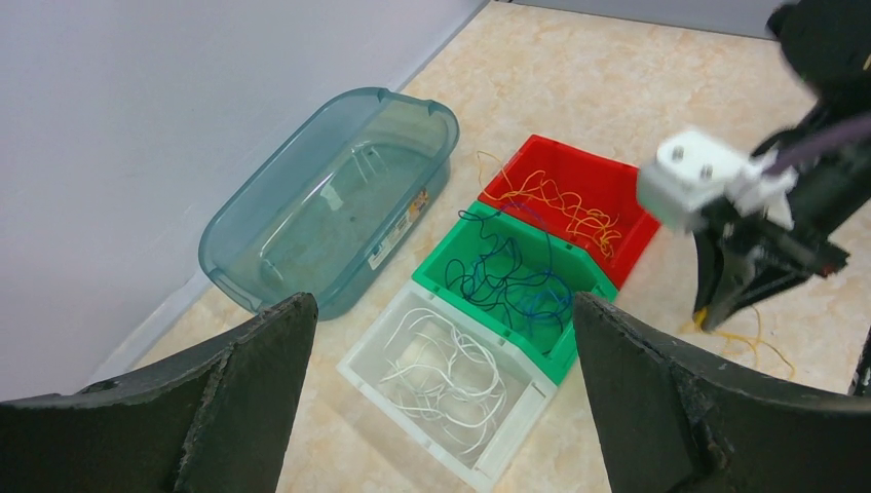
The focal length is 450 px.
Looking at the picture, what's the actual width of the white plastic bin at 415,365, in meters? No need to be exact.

Approx. 0.12 m

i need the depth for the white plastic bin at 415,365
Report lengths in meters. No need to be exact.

Approx. 0.50 m

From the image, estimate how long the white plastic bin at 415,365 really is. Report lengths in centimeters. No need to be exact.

Approx. 18 cm

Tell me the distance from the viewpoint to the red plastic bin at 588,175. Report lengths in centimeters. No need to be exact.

Approx. 53 cm

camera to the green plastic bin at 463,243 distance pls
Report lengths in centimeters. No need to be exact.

Approx. 51 cm

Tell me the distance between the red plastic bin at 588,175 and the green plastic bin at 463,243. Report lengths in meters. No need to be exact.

Approx. 0.17 m

